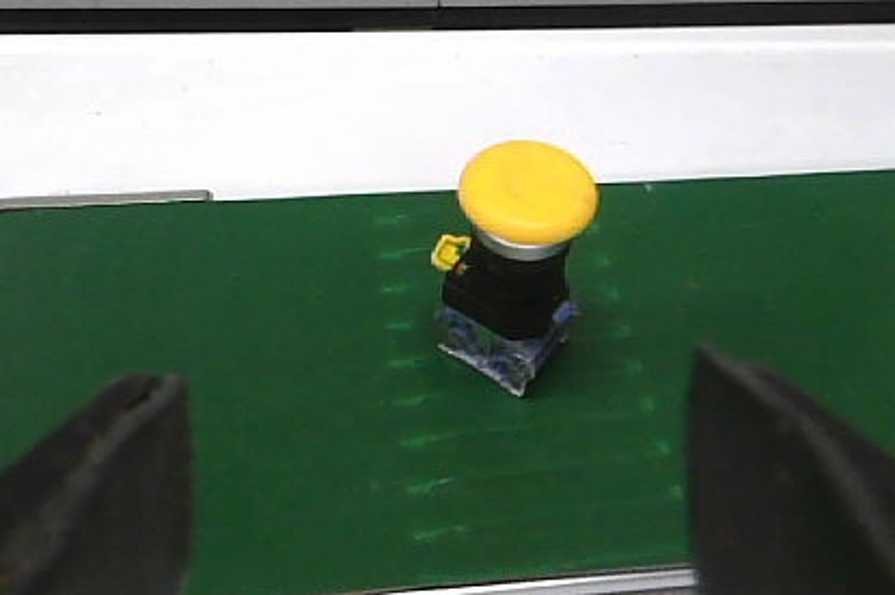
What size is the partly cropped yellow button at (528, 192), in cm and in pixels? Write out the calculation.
Actual size ≈ 3.7 cm
Opposite edges: (460, 192), (596, 192)
Size in the image = 596 - 460 = 136 px
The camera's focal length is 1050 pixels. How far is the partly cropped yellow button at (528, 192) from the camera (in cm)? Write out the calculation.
Distance from the camera = focal length · actual size / size in the image = 1050 · 3.7 / 136 = 28.6 cm
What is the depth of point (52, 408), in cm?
31.4
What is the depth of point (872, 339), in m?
0.348
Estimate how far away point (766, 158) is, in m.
0.510
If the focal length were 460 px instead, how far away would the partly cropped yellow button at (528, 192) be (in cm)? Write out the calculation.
Distance from the camera = focal length · actual size / size in the image = 460 · 3.7 / 136 = 12.5 cm
